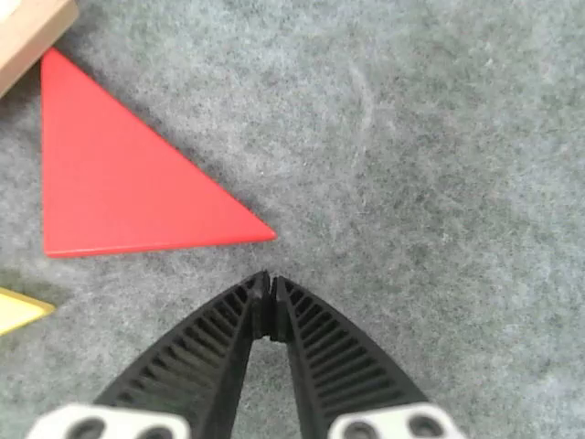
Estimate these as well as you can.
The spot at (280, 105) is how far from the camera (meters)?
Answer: 0.144 m
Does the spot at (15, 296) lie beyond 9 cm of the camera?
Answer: yes
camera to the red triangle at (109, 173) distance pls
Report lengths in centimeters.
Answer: 12.5 cm
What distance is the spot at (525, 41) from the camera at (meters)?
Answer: 0.158 m
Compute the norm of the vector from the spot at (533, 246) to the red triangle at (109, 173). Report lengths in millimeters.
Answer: 147 mm
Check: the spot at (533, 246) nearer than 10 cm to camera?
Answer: no
